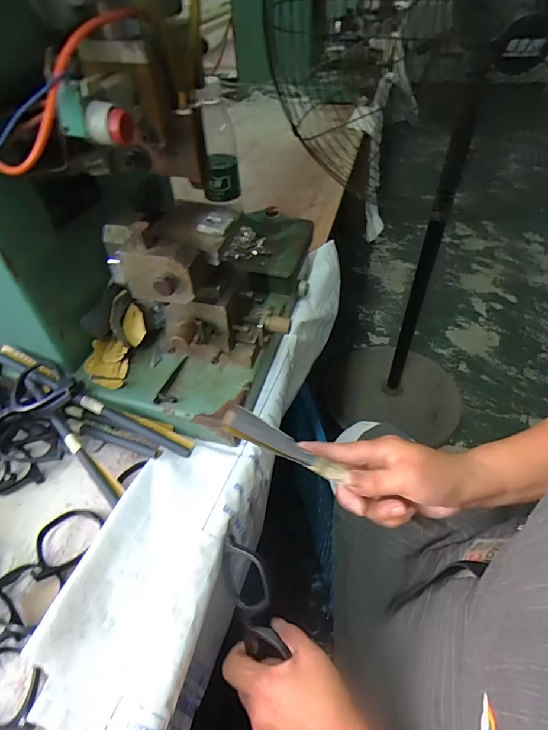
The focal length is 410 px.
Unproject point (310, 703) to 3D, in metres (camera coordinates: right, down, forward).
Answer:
(0.027, 0.255, 0.306)

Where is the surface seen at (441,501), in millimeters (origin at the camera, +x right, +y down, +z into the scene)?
(135, 110, 326)

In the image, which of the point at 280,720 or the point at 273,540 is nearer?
the point at 280,720

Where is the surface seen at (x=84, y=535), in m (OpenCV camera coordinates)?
(-0.173, 0.155, 0.369)

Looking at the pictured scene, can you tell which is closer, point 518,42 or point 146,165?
point 146,165

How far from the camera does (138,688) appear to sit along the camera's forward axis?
0.939ft

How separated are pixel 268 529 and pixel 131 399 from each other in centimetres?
74.1

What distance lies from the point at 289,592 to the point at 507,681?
83.9cm

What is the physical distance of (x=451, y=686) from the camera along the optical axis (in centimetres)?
30.8

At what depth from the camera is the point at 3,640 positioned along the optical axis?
306 millimetres

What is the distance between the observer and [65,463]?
417mm

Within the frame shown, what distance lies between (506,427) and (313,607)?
82.1cm

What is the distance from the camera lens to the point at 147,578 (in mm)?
334

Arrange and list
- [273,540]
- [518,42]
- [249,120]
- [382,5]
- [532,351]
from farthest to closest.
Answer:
[382,5] > [532,351] > [249,120] > [273,540] > [518,42]

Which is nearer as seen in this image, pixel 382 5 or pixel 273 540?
pixel 273 540

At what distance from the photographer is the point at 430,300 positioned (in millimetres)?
1763

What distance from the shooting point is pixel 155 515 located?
365 mm

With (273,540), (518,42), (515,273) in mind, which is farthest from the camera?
(515,273)

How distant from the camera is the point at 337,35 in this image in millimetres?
1191

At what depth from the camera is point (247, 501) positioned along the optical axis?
1.314 feet

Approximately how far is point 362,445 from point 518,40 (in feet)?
1.781

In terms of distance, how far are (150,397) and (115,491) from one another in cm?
9.6

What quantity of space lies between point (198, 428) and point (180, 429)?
0.069 feet
